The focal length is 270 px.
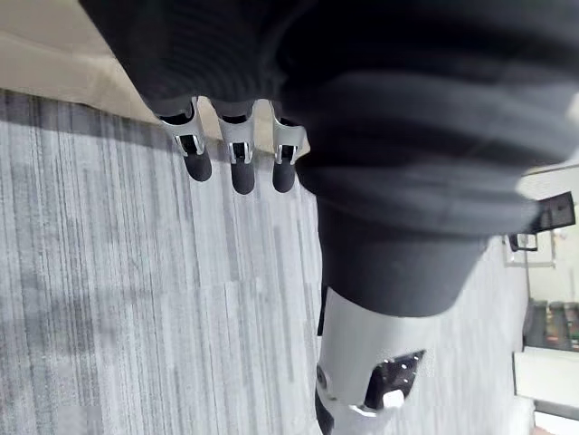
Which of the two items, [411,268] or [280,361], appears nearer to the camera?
[411,268]

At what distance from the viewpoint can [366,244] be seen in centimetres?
7.8

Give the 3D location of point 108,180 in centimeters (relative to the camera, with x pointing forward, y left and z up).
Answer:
(55.5, 38.0, 9.0)

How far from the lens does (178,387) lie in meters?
0.609

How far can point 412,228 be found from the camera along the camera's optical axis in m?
0.070

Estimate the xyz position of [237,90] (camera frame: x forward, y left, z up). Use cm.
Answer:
(7.1, 1.5, 3.5)

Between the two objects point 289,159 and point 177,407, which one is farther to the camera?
point 177,407

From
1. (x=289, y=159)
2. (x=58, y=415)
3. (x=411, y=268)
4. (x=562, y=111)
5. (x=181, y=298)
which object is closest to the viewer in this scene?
(x=562, y=111)

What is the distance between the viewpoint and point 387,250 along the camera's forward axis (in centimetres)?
7.7

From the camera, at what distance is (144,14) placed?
0.052 metres

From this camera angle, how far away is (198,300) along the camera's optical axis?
66.8 cm

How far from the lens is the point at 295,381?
853 millimetres

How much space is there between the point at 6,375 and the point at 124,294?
0.637 feet

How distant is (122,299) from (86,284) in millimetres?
70

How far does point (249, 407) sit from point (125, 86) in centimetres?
79.1

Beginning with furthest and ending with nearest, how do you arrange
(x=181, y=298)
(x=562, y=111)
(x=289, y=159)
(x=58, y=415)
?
(x=181, y=298)
(x=58, y=415)
(x=289, y=159)
(x=562, y=111)

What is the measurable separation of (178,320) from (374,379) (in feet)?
2.063

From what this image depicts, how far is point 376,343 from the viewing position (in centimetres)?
9.0

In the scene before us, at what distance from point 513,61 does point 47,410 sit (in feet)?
2.241

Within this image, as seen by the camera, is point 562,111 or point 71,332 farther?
point 71,332

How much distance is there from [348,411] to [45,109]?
26.12 inches

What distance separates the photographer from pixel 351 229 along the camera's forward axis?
79 millimetres

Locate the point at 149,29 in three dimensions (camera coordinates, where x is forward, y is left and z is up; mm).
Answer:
(55, 29, 39)
